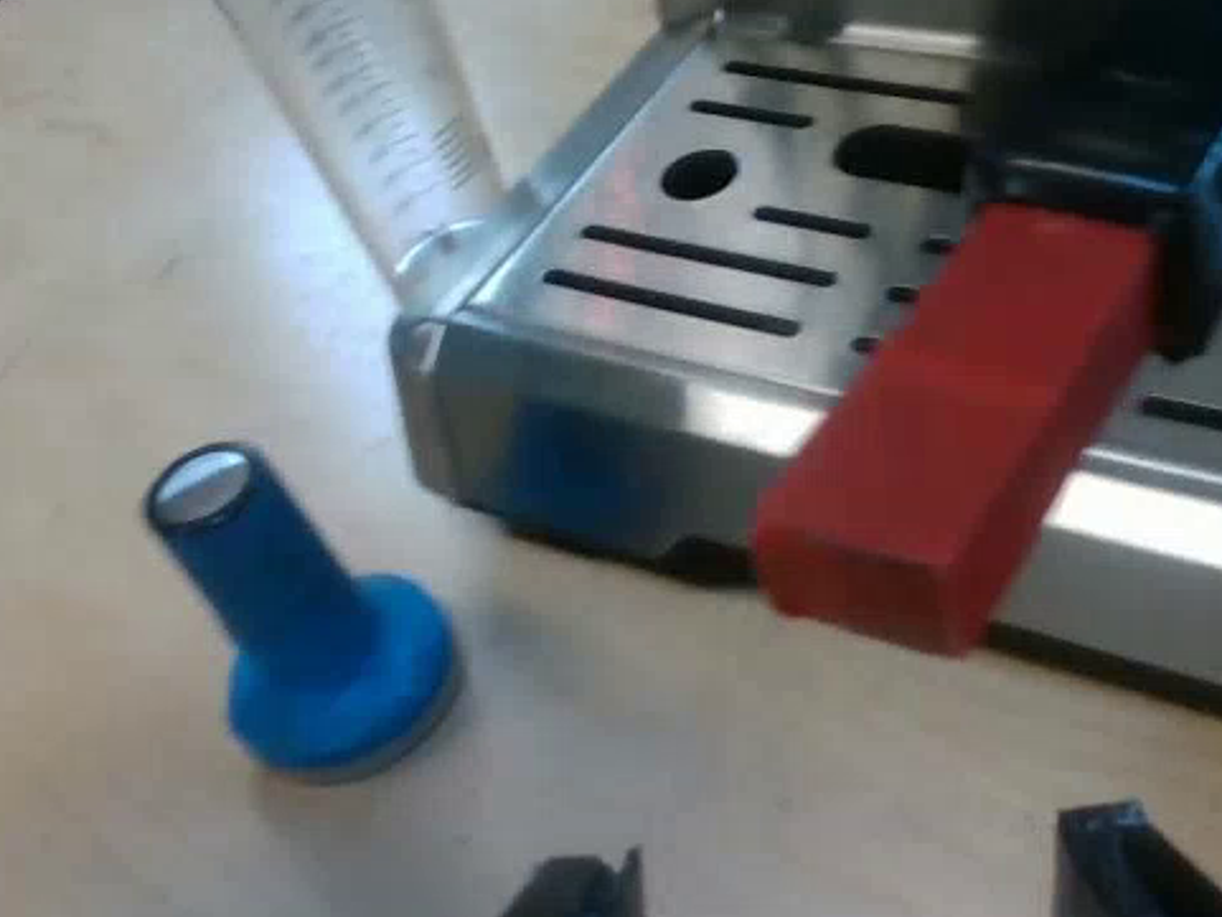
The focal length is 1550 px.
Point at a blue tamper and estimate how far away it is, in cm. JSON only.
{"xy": [344, 682], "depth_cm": 33.1}
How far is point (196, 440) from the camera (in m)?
0.426
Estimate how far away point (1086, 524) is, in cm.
27.3
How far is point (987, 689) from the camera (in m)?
0.319
